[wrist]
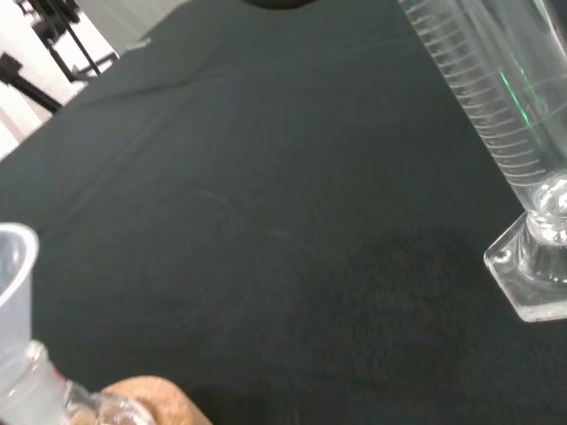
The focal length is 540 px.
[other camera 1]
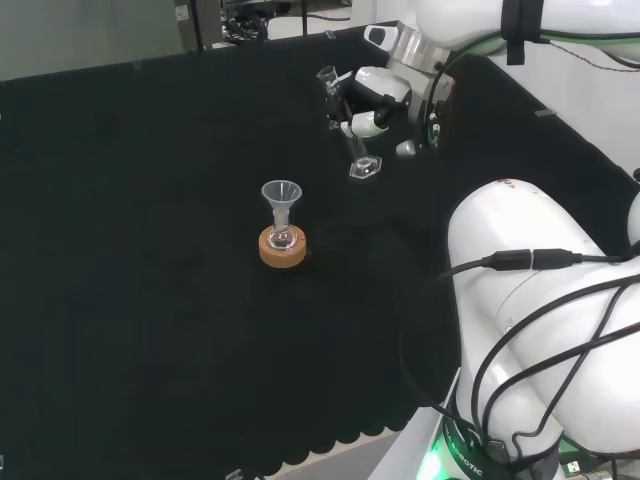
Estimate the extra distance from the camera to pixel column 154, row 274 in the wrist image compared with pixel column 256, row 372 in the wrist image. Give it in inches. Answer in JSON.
{"result_in": 3.9}

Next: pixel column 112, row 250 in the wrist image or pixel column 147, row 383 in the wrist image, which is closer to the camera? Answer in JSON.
{"result": "pixel column 147, row 383 in the wrist image"}

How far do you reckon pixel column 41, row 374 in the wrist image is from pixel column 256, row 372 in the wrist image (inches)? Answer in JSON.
{"result_in": 4.2}

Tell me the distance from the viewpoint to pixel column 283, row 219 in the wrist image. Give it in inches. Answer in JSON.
{"result_in": 14.0}

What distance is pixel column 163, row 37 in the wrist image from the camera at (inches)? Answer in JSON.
{"result_in": 33.0}

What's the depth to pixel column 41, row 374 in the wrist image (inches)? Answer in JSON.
{"result_in": 7.4}

